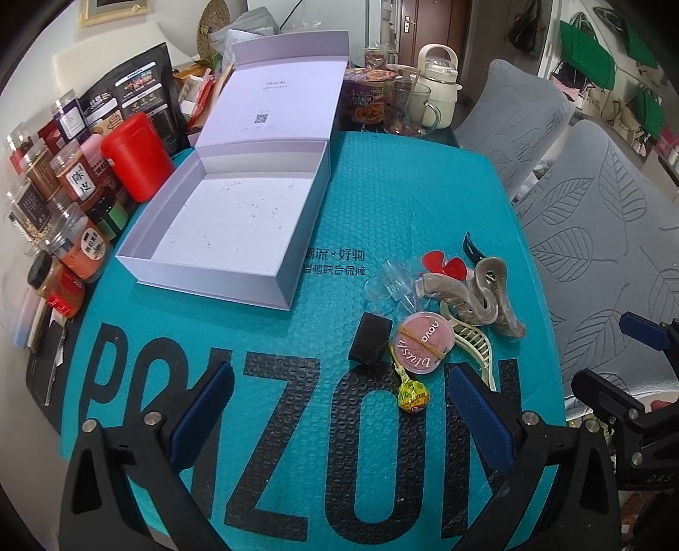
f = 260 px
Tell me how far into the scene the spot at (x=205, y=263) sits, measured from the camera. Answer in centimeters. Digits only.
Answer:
28.1
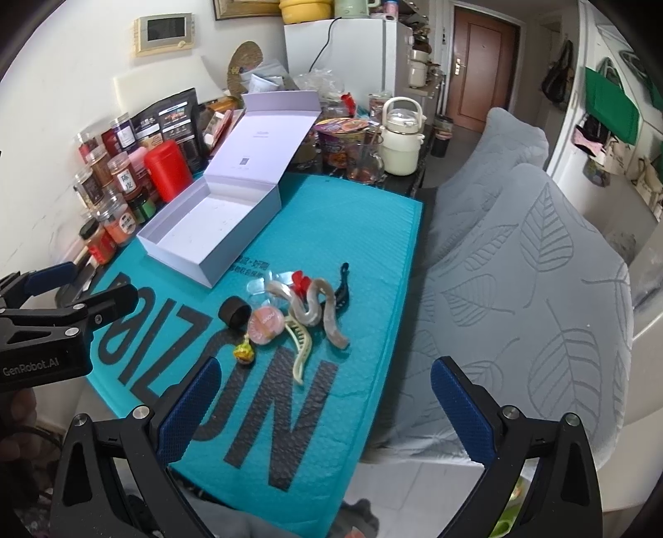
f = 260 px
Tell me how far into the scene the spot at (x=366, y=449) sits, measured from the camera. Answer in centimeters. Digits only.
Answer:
42.2
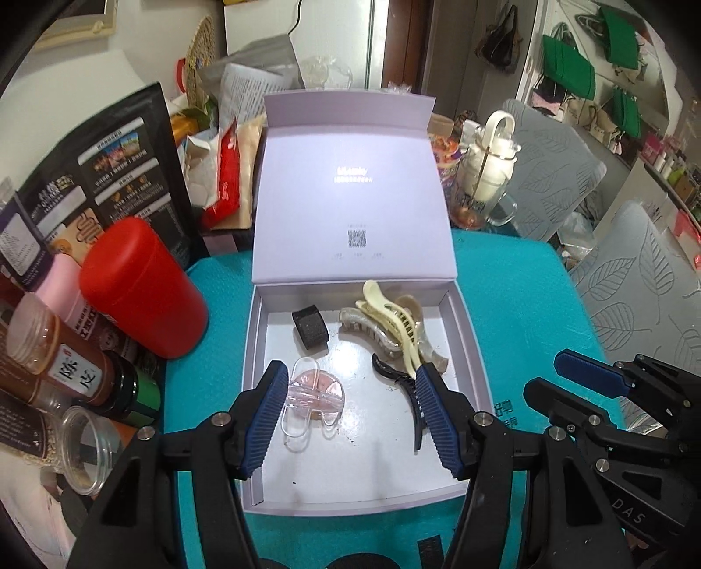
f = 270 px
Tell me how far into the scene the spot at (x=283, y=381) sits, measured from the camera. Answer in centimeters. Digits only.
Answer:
10.9
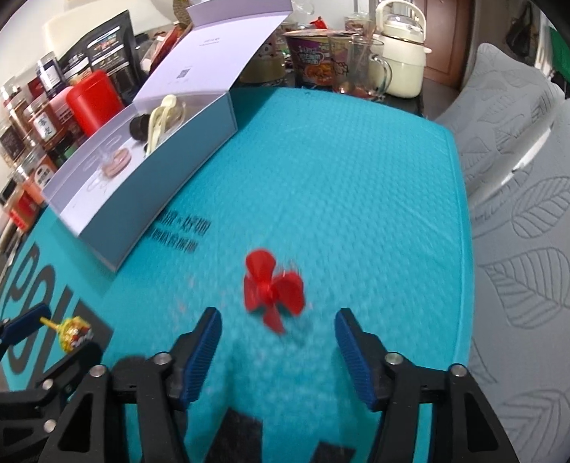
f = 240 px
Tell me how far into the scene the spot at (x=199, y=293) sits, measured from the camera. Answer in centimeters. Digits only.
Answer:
16.1
